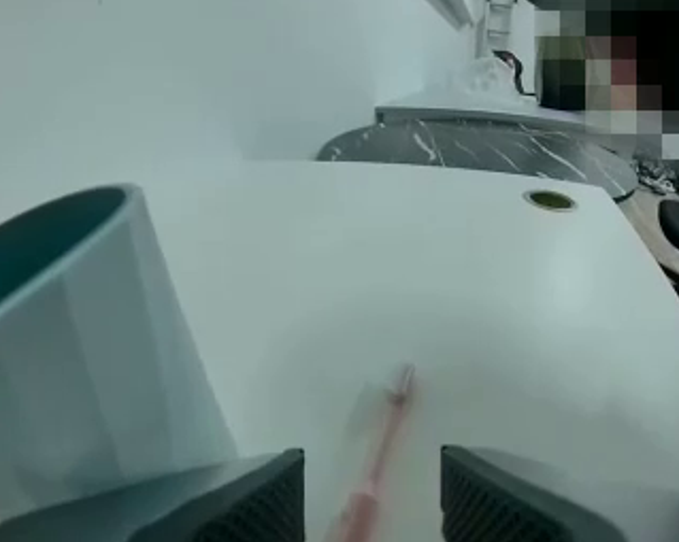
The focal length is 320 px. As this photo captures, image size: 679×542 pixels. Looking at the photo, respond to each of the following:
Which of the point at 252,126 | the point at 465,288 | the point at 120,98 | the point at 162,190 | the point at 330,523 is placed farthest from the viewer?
the point at 252,126

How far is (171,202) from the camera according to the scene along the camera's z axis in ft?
1.46

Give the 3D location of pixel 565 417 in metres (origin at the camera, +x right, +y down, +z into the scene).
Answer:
(0.108, 0.070, 0.123)

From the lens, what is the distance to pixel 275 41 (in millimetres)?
591

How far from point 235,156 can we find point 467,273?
1.621ft

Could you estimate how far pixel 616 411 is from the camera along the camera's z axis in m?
0.12

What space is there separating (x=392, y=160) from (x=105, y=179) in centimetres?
52.3

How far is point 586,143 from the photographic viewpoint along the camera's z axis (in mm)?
750

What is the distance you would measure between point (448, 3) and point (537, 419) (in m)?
3.08

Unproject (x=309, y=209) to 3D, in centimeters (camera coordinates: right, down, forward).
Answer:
(-3.4, -7.1, 36.7)

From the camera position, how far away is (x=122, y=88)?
0.35 metres

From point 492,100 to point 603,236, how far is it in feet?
3.94

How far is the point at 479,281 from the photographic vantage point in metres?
0.22

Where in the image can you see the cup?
(26, 353)

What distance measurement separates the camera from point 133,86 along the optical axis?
1.179 feet

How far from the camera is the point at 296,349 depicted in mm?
188

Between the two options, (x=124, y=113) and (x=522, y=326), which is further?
(x=124, y=113)

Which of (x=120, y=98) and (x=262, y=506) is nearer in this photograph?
(x=262, y=506)

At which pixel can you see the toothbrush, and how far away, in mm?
(369, 487), 114 mm
